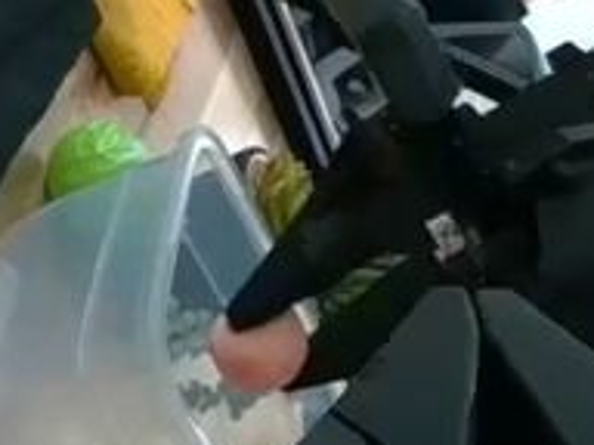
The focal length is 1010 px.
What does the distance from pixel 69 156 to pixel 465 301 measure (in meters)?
0.32

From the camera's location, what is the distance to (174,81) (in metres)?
0.60

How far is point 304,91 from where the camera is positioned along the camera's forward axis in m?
0.83

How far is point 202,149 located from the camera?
342 mm

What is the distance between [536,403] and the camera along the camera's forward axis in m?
0.08

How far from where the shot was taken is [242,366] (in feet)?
1.08

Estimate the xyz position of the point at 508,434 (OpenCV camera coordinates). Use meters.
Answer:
(0.018, 0.018, 0.084)

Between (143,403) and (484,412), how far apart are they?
0.20 meters

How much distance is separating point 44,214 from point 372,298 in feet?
0.38

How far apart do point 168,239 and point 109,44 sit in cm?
22.4

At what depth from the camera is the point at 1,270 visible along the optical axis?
34.3 centimetres

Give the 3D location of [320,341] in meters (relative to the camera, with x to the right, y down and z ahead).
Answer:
(0.008, 0.037, 0.318)

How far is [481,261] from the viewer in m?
0.30

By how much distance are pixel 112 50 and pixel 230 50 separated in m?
0.24

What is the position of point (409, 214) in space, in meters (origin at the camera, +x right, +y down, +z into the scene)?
(0.035, -0.003, 0.305)

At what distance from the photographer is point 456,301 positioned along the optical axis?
0.10 m

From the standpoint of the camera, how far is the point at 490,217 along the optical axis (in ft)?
0.99
